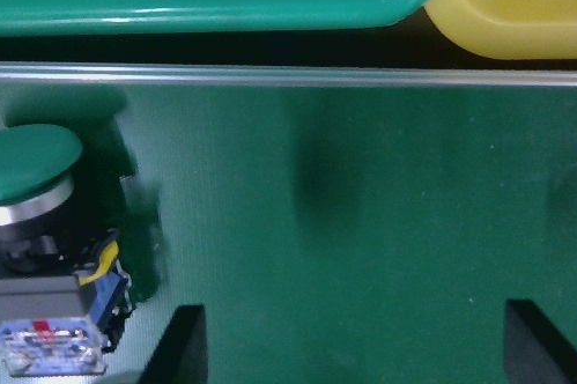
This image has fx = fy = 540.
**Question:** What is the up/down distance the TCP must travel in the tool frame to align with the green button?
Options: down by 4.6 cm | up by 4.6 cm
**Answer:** up by 4.6 cm

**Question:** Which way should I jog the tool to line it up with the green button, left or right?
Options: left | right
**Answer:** left

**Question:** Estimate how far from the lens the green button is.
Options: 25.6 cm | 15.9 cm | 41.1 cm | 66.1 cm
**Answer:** 15.9 cm

